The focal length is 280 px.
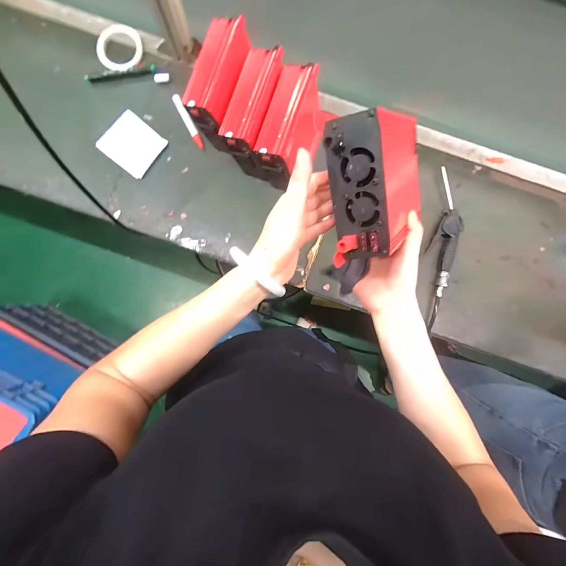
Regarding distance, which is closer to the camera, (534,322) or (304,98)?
(304,98)

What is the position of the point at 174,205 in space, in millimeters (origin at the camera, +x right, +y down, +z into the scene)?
(-244, -173, 631)

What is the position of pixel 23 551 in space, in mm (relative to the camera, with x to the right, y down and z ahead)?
(-112, 116, 122)

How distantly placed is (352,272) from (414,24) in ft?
3.25

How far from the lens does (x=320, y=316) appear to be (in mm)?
1333

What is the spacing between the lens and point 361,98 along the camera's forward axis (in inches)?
42.62

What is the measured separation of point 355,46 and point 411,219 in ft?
3.16

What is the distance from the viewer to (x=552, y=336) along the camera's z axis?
629 mm

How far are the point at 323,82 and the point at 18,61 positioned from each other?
0.90 metres

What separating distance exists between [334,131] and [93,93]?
0.62 metres

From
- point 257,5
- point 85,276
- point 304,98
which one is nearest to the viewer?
point 304,98

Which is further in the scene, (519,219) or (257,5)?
(257,5)

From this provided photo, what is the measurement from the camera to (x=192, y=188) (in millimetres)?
635

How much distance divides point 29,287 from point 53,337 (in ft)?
1.57

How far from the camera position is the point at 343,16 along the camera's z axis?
921mm

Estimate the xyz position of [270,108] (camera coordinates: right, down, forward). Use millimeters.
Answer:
(-22, -312, 505)

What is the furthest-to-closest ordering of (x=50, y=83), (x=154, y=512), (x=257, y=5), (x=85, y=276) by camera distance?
1. (x=85, y=276)
2. (x=257, y=5)
3. (x=50, y=83)
4. (x=154, y=512)

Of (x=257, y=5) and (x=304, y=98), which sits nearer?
(x=304, y=98)

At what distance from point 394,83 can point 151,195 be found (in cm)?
95.7

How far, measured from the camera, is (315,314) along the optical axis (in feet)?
4.37

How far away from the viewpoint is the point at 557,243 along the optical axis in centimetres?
61.6

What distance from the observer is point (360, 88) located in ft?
3.47

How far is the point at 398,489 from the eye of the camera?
17.5 cm
